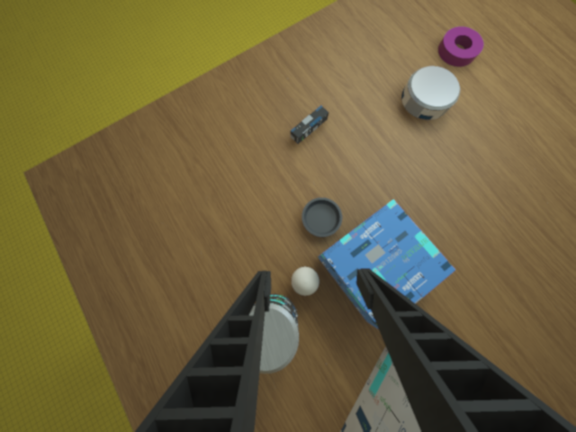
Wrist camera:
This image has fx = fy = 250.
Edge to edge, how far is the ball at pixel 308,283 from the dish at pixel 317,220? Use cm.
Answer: about 5.0 centimetres
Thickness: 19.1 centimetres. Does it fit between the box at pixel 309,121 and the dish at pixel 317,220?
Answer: no
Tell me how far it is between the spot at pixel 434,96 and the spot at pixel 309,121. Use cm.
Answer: about 20.7 centimetres
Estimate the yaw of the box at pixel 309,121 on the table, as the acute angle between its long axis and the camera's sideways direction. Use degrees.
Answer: about 42 degrees
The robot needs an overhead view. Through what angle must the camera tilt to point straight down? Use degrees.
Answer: about 13 degrees
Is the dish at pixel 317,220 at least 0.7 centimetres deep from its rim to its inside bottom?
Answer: yes
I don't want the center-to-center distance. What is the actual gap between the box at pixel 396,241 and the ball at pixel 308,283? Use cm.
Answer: about 1.8 centimetres
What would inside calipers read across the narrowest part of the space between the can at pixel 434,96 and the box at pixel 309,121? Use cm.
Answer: about 13.5 centimetres
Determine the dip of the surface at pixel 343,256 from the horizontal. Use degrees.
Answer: about 0 degrees
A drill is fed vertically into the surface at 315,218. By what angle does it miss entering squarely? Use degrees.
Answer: about 0 degrees
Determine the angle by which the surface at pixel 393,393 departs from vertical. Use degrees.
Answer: about 0 degrees
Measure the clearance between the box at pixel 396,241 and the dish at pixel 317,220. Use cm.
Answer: about 1.3 centimetres
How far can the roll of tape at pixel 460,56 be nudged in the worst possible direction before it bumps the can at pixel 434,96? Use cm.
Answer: about 4.9 centimetres
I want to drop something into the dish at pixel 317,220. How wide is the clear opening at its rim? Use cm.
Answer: about 5.6 centimetres
